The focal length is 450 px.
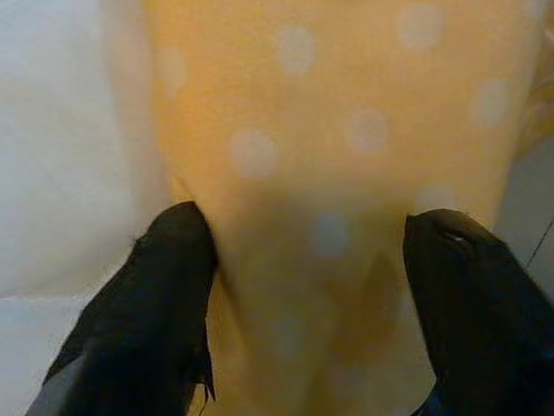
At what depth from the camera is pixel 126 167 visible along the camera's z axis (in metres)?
0.115

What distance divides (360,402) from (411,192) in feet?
0.201

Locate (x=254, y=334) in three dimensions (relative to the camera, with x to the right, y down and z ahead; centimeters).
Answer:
(-0.5, 3.0, 10.4)

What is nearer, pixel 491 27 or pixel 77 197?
pixel 491 27

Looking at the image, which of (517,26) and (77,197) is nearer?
(517,26)

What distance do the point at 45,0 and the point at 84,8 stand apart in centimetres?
1.2

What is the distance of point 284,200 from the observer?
9.5 cm

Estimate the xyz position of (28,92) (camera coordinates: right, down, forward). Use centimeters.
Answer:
(-6.8, -3.2, 11.9)

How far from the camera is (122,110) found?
0.389ft

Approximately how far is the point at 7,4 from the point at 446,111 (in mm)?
125

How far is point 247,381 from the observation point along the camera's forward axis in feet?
0.356

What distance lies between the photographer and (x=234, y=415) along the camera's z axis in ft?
0.367

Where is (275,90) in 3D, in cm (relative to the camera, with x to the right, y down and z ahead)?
(0.0, -2.4, 8.8)

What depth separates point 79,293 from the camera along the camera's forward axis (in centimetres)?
11.2

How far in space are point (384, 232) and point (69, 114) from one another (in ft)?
0.290

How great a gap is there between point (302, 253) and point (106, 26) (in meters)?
0.087

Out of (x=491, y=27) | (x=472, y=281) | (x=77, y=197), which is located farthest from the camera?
(x=77, y=197)

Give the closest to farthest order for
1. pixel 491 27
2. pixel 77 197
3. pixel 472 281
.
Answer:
pixel 472 281 → pixel 491 27 → pixel 77 197

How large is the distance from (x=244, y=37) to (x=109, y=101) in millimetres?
53

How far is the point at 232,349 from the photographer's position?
0.105 metres

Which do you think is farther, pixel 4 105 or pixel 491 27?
pixel 4 105

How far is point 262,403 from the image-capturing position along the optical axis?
11.2cm

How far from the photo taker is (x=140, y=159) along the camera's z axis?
115 millimetres
